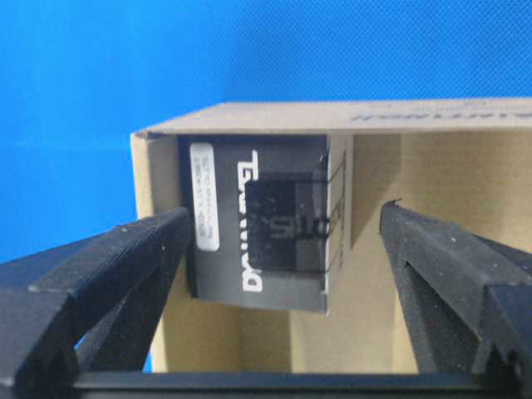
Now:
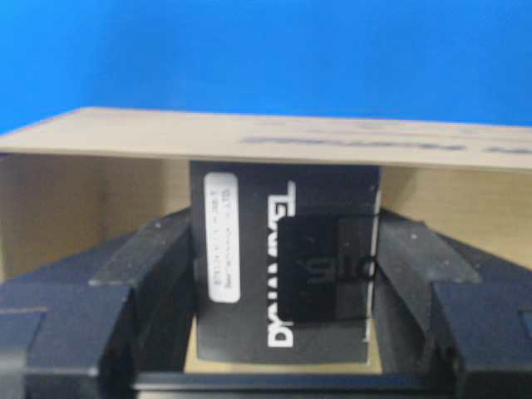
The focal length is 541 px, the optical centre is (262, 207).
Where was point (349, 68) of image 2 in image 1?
[442, 38]
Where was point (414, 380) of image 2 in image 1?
on the gripper
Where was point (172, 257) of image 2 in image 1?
on the gripper
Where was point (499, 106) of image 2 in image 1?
out of view
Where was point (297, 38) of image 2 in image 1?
[390, 15]
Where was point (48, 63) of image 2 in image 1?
[177, 60]
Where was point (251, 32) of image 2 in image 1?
[348, 14]
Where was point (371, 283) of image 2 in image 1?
moved
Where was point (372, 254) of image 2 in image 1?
moved
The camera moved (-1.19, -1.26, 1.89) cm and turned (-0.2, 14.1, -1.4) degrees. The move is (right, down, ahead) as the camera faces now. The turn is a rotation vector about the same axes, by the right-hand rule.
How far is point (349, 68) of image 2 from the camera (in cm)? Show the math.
Same point in image 1: (442, 38)
Lens distortion: small
With the camera's turn undone = (442, 38) rotated by (0.2, -14.1, 1.4) degrees = (307, 47)
Shift in x = 307 - 349 = -42 px
Pixels from centre = 307 - 262 = 45 px
Depth = (focal length × move right - pixels from centre × move ahead) / shift = (541 × (-1.19) - 45 × 1.89) / (-42) = (-643.79 - 85.05) / (-42) = -728.84 / (-42) = 17.4 cm
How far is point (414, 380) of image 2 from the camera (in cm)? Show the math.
Same point in image 1: it moves with the camera, so can't triangulate
Depth by eye ≈ 8.0 cm
